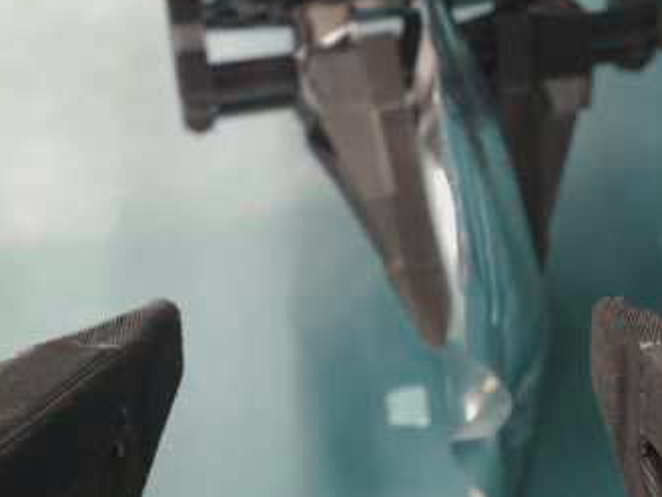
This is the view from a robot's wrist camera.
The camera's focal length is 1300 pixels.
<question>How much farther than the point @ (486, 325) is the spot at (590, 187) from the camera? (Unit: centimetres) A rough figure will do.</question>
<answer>approx. 17 cm</answer>
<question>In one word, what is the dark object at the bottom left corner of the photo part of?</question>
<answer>Gripper</answer>
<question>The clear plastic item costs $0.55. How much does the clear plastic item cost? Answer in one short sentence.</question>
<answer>The clear plastic item costs $0.55.</answer>
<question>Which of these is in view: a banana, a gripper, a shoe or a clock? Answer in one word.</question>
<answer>Gripper</answer>
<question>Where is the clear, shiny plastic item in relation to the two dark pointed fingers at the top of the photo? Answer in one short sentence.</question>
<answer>It is between the two dark pointed fingers.</answer>
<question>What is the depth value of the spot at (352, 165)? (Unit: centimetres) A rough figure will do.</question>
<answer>approx. 38 cm</answer>
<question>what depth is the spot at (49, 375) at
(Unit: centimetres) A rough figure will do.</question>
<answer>approx. 12 cm</answer>
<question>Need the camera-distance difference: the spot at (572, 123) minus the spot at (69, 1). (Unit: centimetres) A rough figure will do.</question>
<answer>approx. -15 cm</answer>
